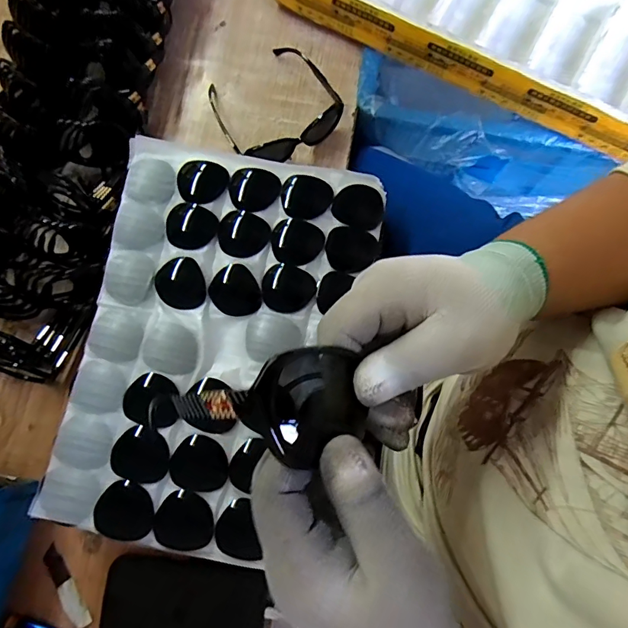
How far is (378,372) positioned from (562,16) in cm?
61.9

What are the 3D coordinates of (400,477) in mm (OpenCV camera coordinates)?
(81, 153, 401)

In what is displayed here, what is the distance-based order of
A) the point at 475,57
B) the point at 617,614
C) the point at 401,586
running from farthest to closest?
the point at 475,57
the point at 617,614
the point at 401,586

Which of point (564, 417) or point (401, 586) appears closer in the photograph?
point (401, 586)

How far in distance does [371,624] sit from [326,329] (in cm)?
12.5

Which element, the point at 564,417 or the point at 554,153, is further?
the point at 554,153

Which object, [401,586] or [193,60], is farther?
[193,60]

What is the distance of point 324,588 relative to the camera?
176 mm

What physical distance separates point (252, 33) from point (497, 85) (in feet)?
1.086

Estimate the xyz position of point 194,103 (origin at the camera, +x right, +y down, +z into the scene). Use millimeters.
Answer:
(-160, -282, 575)

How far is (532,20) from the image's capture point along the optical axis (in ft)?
1.890

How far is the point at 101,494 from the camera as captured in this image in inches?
15.38

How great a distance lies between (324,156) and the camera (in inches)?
22.21

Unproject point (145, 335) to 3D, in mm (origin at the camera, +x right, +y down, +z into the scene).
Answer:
(-166, 21, 421)

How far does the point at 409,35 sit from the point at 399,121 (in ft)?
0.319

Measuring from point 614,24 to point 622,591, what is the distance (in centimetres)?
66.8

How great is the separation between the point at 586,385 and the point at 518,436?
0.053m

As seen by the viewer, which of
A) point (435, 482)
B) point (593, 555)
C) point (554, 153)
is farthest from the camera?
point (554, 153)

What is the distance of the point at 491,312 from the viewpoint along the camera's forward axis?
0.698 feet

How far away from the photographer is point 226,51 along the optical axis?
587mm

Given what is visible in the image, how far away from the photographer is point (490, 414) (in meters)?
0.298

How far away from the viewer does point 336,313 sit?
21.1 cm

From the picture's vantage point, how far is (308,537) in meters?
0.183
